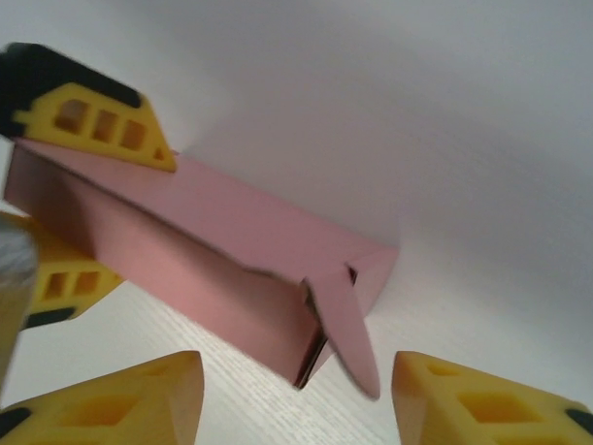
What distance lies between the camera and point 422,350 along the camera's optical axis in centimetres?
19.3

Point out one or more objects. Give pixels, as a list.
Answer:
- pink thin-card paper box [198,238]

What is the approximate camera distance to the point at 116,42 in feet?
0.944

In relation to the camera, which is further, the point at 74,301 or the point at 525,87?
the point at 525,87

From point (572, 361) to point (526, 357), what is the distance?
19 mm

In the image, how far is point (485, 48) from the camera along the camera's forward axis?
20.4 centimetres

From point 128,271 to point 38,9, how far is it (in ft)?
1.033

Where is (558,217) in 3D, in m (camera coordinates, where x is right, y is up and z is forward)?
(0.128, 0.002, 0.184)

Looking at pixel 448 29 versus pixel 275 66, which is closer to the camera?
pixel 448 29

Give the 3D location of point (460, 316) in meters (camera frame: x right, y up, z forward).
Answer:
(0.083, -0.048, 0.190)

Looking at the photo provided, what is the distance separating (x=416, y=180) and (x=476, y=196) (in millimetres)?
31

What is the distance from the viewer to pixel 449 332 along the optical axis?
191mm

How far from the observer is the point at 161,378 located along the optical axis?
7.5cm

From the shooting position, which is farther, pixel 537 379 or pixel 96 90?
pixel 537 379

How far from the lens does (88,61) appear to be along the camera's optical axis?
0.966 feet

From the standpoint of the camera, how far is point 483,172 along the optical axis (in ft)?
0.645

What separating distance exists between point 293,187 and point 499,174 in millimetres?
112

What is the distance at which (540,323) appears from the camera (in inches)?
7.08
